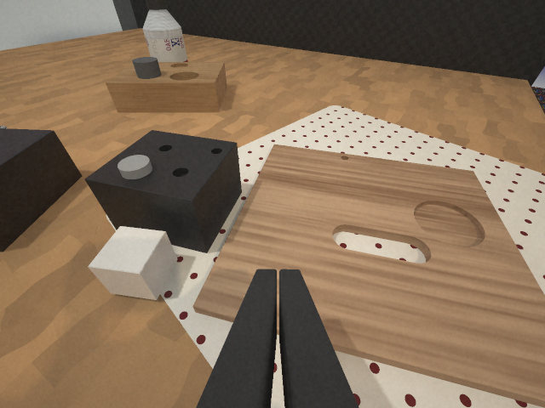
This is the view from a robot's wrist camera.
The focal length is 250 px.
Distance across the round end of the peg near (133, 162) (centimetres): 2
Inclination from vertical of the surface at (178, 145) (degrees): 90
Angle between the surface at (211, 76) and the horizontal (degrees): 1
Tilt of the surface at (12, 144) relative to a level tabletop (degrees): 0
